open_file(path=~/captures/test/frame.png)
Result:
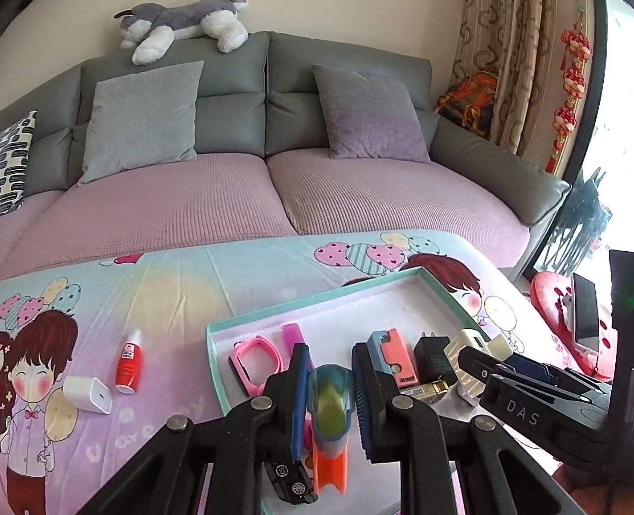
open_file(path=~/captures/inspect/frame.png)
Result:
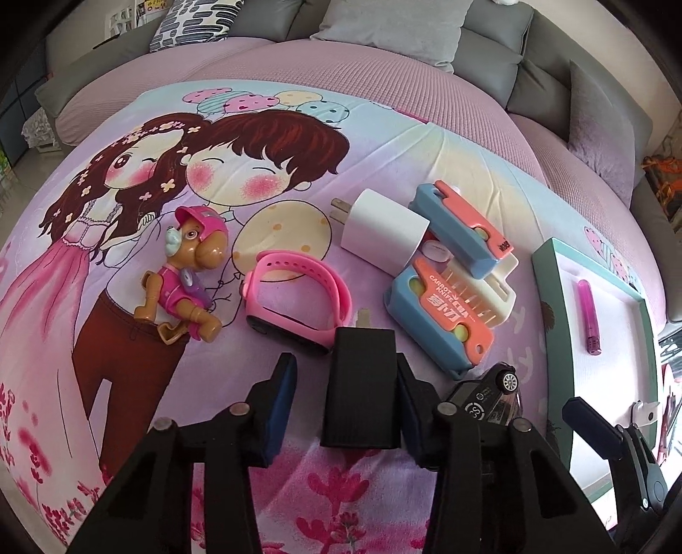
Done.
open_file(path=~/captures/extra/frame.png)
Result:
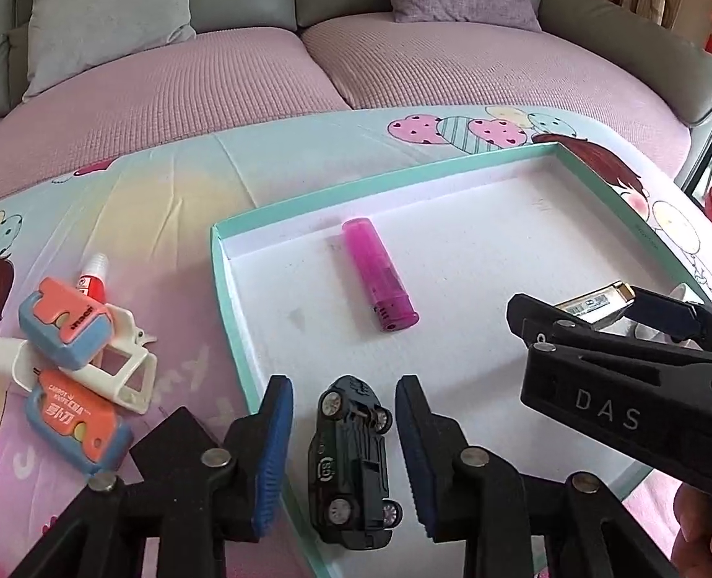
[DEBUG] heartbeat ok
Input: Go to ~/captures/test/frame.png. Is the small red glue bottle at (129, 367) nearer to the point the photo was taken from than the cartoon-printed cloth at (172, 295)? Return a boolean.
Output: True
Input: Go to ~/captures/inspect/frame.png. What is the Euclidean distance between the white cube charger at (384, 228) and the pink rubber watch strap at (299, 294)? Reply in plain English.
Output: Somewhere around 60 millimeters.
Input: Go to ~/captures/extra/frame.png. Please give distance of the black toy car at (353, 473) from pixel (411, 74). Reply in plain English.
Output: They're about 496 millimeters apart.
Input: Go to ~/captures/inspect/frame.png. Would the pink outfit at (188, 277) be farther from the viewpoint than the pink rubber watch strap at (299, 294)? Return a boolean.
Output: False
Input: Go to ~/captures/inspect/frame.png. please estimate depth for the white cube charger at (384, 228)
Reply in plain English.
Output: 135 millimeters from the camera.
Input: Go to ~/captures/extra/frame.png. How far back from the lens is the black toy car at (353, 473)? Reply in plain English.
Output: Its depth is about 124 millimeters.
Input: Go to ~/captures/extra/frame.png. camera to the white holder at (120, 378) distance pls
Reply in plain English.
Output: It's 156 millimeters away.
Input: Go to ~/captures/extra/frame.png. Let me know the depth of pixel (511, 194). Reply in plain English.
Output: Approximately 276 millimeters.
